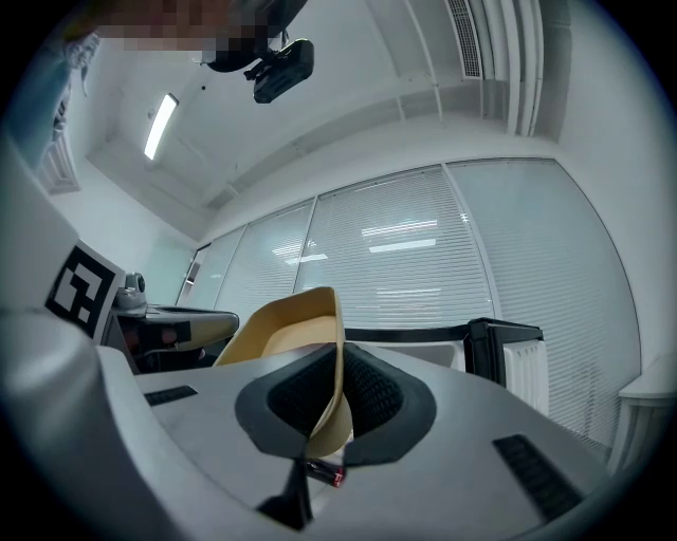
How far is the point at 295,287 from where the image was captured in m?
1.046

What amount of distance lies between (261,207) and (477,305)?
7.330 ft

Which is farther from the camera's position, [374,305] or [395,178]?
[395,178]

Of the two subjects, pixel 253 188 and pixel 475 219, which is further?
pixel 253 188

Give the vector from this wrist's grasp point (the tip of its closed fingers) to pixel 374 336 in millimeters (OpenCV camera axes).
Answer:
(74, 72, 168)

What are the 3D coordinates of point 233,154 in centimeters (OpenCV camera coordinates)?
(-163.4, -177.0, 191.9)

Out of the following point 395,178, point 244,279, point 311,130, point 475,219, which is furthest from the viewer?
point 311,130

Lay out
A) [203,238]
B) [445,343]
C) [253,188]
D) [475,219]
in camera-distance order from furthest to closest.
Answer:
1. [203,238]
2. [253,188]
3. [475,219]
4. [445,343]

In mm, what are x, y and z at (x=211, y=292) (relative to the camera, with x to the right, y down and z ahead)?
(-1523, 291, 1614)

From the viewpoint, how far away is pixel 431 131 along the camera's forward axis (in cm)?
111.9

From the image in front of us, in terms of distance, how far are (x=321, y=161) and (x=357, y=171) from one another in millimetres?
691

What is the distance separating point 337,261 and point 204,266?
91.73 inches

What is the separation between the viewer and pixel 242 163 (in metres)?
2.048

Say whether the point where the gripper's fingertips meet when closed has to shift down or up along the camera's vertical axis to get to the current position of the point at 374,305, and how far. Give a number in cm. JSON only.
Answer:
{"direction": "down", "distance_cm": 13.5}

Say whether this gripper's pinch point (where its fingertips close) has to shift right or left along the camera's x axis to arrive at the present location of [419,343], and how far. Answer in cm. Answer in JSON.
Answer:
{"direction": "right", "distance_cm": 14.1}

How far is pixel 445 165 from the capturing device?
2.951 feet

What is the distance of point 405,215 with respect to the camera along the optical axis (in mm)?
905

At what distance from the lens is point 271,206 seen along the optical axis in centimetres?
172.9

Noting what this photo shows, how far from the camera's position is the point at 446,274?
66.7 centimetres

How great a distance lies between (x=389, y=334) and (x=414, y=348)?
0.159 feet

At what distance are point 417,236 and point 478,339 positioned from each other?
0.746m

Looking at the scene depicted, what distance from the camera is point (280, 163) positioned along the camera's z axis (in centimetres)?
214.0

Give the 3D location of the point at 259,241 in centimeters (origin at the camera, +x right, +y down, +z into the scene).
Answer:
(-80.1, -27.2, 152.9)

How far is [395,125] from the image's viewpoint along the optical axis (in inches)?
55.63

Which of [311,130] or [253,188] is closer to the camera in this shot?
[311,130]

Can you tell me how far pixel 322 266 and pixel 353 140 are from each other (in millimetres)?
1668

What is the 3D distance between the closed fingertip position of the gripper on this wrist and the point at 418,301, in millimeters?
695
